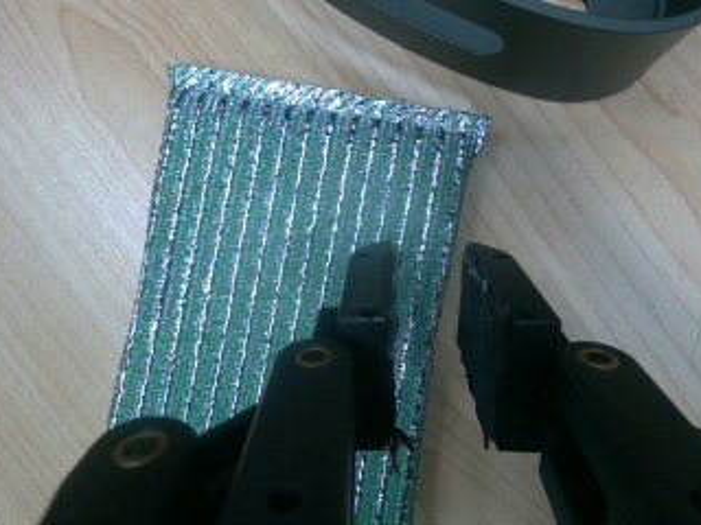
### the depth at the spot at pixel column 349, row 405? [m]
Somewhere near 0.063 meters.

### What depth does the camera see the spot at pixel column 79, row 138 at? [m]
Its depth is about 0.153 meters.

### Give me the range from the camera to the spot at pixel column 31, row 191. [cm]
Around 15.3 centimeters.

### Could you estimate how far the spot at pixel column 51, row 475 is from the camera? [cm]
14.7 centimeters or so.

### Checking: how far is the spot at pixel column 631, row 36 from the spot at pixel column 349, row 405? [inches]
About 4.1 inches, straight-line.

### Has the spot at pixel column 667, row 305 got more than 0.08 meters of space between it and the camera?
yes

